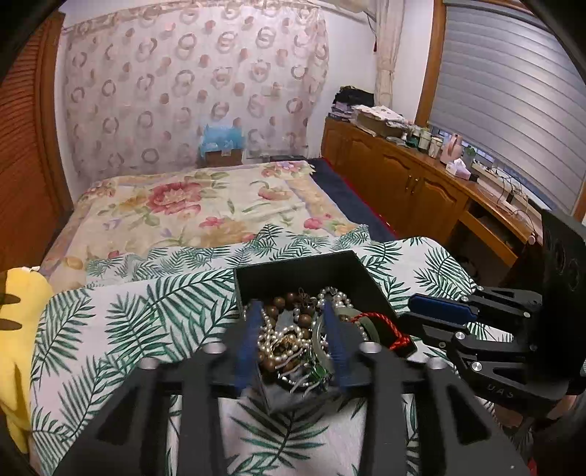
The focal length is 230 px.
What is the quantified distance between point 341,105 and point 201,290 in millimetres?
2110

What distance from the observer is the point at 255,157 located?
1907 millimetres

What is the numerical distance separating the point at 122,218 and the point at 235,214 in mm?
504

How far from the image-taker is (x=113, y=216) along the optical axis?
2.403 ft

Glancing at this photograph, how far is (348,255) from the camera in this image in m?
0.237

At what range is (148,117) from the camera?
1.281 m

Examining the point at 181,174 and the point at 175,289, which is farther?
the point at 181,174

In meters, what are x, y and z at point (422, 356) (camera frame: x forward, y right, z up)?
(0.206, 0.148, -0.123)

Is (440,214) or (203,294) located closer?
(203,294)

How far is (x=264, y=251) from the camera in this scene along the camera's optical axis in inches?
26.75

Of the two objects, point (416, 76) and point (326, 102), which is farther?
point (326, 102)

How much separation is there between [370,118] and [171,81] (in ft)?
5.139

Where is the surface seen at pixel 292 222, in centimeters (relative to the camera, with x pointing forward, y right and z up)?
(86.3, -0.2, 10.5)

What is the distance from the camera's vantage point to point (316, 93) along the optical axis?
1.681 metres

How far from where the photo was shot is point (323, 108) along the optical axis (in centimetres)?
183.7

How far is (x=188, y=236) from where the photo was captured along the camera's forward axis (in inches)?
28.22

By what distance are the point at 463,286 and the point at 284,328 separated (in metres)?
0.311
